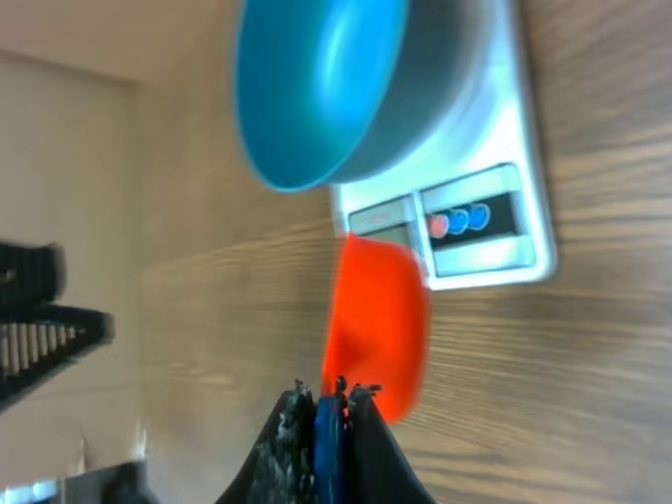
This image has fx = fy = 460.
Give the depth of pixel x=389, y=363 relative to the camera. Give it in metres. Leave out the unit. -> 0.133
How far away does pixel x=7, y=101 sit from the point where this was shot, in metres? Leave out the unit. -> 0.800
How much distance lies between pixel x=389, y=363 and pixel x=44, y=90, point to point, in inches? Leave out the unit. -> 37.3
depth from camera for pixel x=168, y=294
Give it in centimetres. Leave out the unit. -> 75.8
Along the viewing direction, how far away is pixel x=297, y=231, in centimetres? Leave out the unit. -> 43.5
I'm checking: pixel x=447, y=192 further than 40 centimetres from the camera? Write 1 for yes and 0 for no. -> 0
